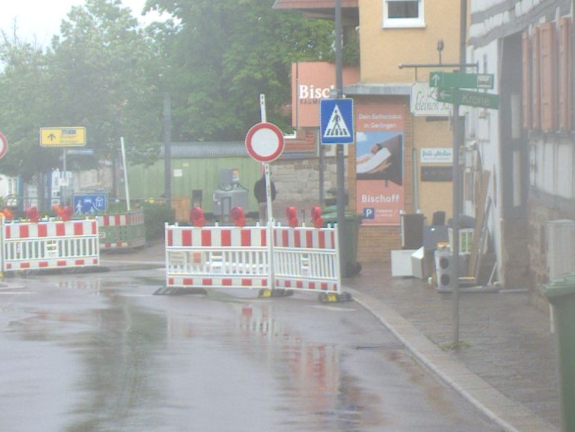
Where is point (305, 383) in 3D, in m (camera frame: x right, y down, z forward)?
(0.27, 2.49, 39.29)

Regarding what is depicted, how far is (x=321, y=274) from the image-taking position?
38394mm

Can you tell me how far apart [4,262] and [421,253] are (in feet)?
37.6

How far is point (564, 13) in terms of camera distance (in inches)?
1263

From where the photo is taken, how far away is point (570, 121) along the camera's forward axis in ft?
98.0

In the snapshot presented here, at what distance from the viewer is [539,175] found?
122ft

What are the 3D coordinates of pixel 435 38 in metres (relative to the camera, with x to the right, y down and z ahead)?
(2.90, -3.44, 51.26)

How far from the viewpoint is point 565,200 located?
104 ft

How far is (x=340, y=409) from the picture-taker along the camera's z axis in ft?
144

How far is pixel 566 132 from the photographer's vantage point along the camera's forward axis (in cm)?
3181

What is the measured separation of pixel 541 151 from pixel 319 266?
12.2 feet

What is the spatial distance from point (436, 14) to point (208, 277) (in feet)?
42.0

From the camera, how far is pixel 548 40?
32.9m

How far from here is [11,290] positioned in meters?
44.0

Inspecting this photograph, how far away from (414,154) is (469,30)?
8.65ft

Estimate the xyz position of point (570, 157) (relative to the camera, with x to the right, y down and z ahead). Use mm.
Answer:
(3327, -689, 30791)

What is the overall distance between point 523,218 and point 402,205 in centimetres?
1425
